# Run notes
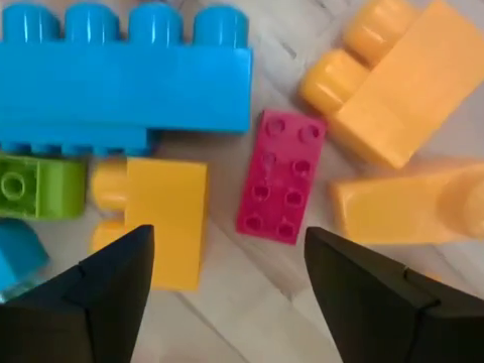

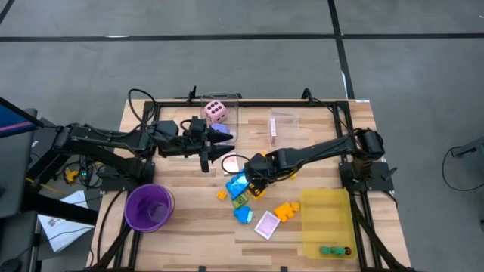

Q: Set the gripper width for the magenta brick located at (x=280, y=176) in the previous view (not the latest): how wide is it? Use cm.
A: 3.2
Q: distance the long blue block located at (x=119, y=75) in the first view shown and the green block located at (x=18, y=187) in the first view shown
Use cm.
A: 8.5
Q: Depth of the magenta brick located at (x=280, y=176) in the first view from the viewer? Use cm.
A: 16.0
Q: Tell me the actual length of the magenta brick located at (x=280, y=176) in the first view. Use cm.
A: 6.3
